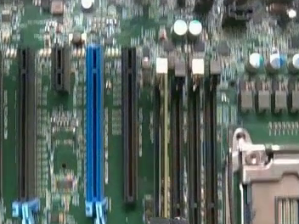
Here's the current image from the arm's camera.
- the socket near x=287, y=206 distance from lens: 7.8 inches
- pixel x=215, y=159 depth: 7.9 inches
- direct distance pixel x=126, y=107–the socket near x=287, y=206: 4.5 inches
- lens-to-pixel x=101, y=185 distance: 7.5 inches
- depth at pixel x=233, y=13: 7.9 inches
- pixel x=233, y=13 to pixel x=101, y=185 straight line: 5.0 inches
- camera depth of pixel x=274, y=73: 8.2 inches
